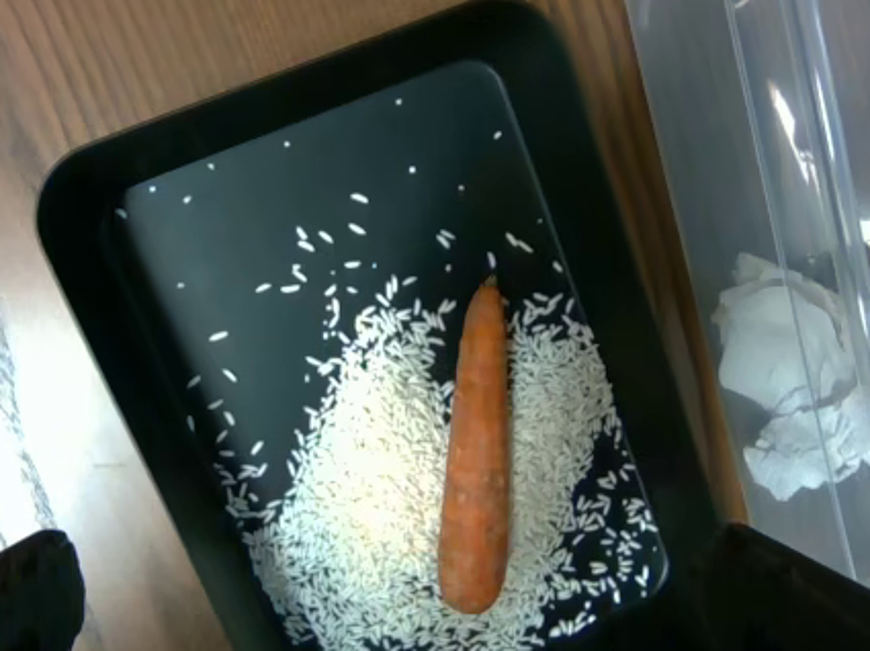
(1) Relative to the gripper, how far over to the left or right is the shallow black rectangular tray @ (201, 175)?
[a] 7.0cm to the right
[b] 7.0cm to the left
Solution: b
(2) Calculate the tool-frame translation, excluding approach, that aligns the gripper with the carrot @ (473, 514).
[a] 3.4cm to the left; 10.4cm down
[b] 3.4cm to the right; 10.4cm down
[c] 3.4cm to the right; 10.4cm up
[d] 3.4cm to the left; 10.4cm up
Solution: b
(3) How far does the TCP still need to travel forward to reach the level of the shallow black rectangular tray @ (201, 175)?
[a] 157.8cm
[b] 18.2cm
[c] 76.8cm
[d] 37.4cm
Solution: b
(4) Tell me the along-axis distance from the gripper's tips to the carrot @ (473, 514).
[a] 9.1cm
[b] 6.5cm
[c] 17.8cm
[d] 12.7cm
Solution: d
